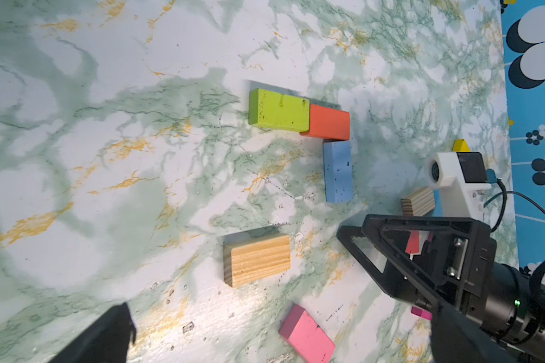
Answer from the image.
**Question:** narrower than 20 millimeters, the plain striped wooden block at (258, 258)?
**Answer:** nope

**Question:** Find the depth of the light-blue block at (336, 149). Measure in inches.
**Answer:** 12.9

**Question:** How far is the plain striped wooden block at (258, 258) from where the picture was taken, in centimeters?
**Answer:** 26.3

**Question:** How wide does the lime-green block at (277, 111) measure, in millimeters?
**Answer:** 31

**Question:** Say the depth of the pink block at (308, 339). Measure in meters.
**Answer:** 0.290

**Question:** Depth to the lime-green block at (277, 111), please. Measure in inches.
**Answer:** 11.1

